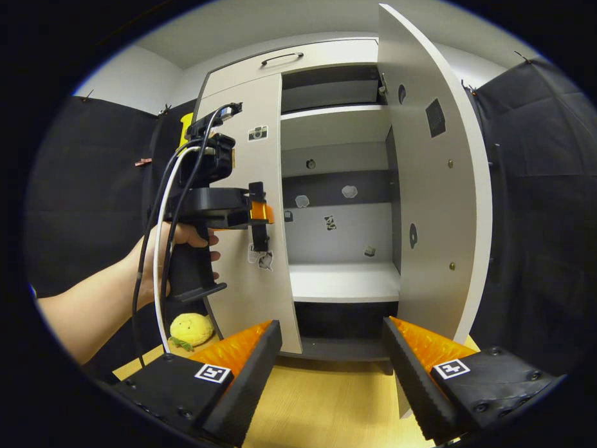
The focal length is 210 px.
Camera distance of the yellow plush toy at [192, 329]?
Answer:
approximately 59.9 centimeters
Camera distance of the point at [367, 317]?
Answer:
approximately 60.3 centimeters
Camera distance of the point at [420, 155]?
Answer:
approximately 20.4 centimeters
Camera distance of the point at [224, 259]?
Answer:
approximately 41.8 centimeters
